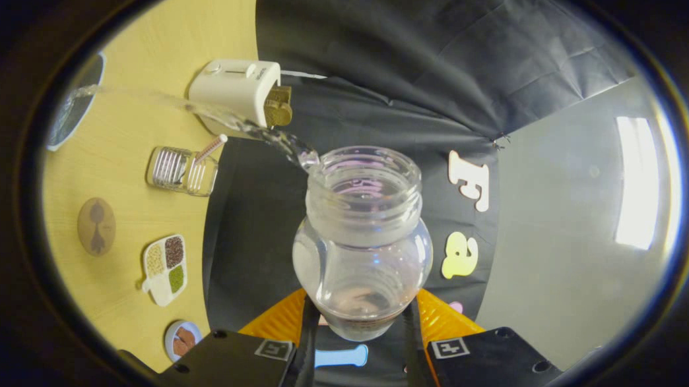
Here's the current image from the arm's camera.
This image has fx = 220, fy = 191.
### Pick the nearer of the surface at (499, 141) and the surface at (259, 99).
The surface at (259, 99), I think.

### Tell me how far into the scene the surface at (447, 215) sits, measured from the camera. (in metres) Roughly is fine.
It's roughly 0.88 metres from the lens.

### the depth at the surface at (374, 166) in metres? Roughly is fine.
The surface at (374, 166) sits about 0.09 metres away.

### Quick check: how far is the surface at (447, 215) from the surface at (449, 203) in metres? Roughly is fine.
Somewhere around 0.07 metres.

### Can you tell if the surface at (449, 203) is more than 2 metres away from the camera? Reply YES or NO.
NO

